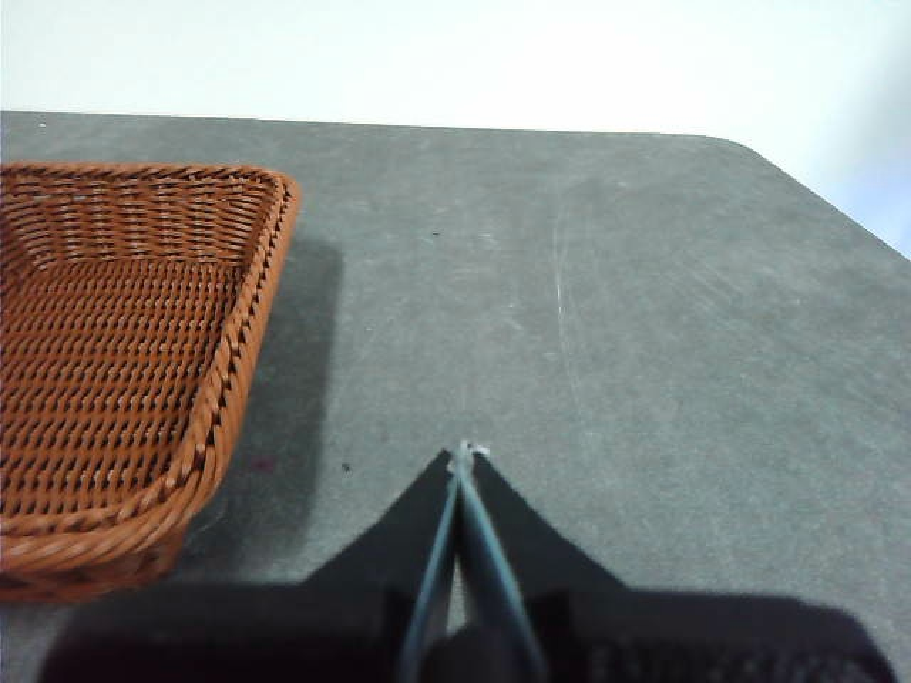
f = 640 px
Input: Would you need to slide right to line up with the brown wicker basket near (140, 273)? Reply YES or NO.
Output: NO.
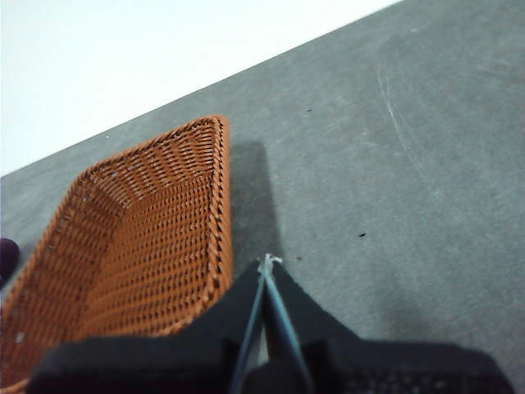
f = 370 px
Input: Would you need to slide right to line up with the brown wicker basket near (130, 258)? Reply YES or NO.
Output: NO.
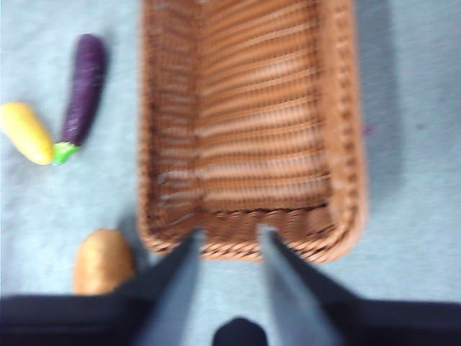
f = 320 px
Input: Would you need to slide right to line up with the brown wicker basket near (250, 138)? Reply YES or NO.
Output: YES.
